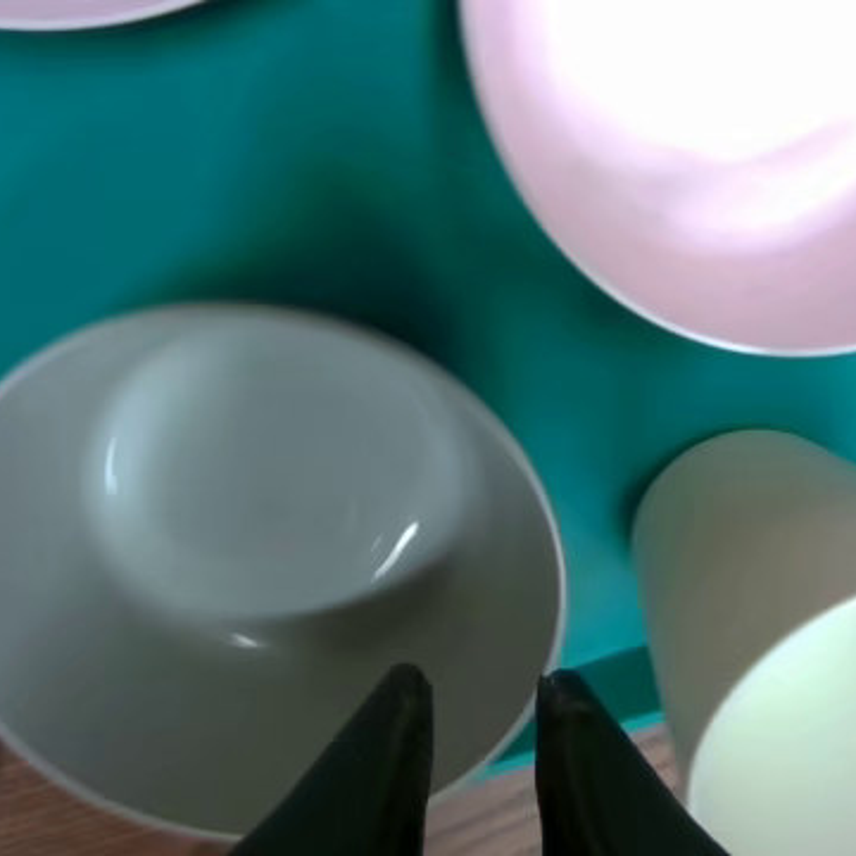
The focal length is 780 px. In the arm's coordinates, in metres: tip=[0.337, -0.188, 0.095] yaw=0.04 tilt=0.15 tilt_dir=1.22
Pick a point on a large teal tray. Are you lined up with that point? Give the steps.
Large teal tray: at (1, 186)
Spot straight below the gripper: (462, 457)
Gap right in the image ≈ -0.099 m
Gap up in the image ≈ 0.059 m
Image right, in the arm's axes = (cos(yaw), sin(yaw)) = (cos(0.04), sin(0.04)) = (0.999, 0.040)
Image up, in the arm's axes = (-sin(yaw), cos(yaw)) = (-0.040, 0.999)
Move = gap right × image right + gap up × image up = -0.099 × (0.999, 0.040) + 0.059 × (-0.040, 0.999) = (-0.101, 0.055) m
Goal = tip + move = (0.337, -0.188) + (-0.101, 0.055) = (0.236, -0.133) m
Distance to move = √((-0.101)² + 0.055²) = 0.115 m
Lined up (within 0.02 m)? 0.115 ≥ 0.02, so no
